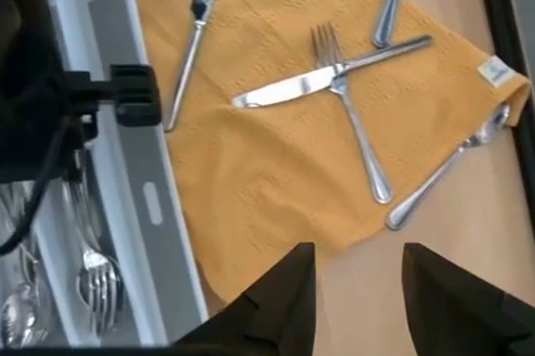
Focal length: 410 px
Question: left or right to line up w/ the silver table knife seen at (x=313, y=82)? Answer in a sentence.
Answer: Compared with the jaws, the silver table knife seen at (x=313, y=82) is off to the left.

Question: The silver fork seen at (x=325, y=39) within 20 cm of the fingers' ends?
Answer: no

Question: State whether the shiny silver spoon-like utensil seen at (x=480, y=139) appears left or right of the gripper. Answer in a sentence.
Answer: To bring the tool in line with the shiny silver spoon-like utensil seen at (x=480, y=139), nudge it right.

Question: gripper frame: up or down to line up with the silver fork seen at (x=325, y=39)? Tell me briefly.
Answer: Move up.

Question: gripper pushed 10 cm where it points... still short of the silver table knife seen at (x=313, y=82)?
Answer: yes

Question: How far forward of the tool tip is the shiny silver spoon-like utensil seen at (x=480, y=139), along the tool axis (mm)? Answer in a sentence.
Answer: The approach-axis offset between the TCP and the shiny silver spoon-like utensil seen at (x=480, y=139) is 333 mm.

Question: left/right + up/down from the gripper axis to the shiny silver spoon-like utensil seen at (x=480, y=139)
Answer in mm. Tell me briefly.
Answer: Shift 158 mm right and 40 mm down.

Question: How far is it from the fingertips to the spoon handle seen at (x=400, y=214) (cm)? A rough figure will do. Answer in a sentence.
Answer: The spoon handle seen at (x=400, y=214) sits 33 cm from the gripper's fingertips.

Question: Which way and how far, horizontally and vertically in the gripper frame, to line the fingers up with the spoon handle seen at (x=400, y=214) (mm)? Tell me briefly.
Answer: Move the gripper 70 mm right and 113 mm down.

